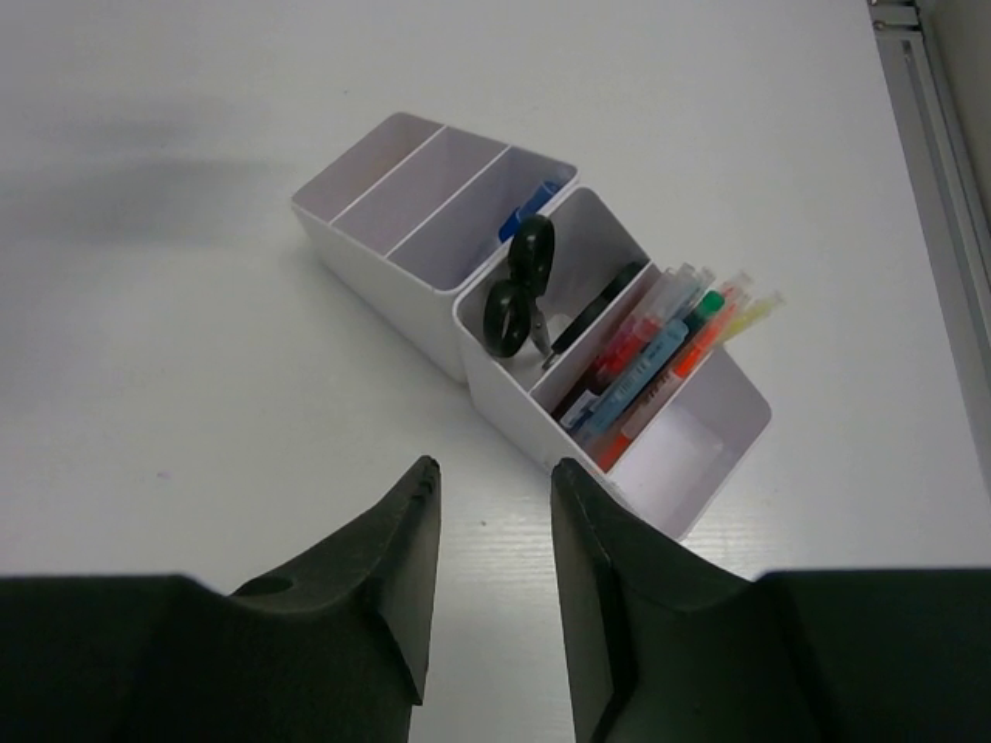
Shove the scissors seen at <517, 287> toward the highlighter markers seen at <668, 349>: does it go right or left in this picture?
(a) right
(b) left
(a)
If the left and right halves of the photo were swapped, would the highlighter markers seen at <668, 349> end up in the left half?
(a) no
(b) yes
(b)
